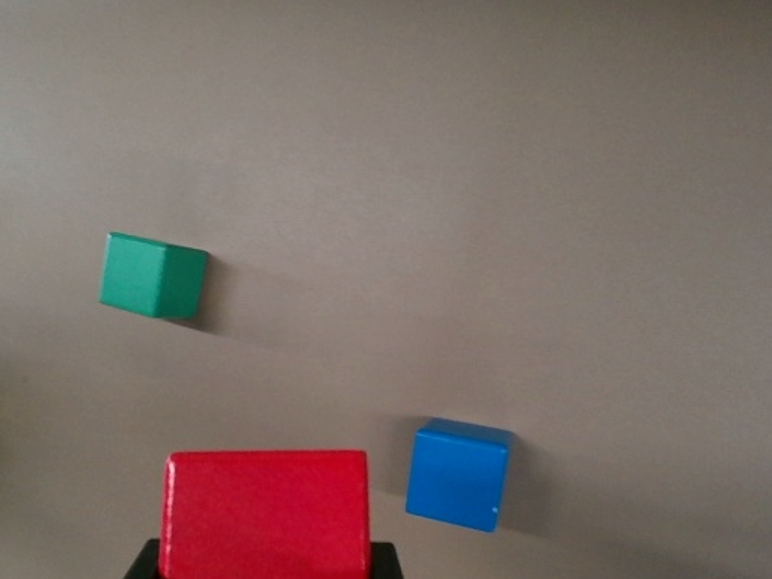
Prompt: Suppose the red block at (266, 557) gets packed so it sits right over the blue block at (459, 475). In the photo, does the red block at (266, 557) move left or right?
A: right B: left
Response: A

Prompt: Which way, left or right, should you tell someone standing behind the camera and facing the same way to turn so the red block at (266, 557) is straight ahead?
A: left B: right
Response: A

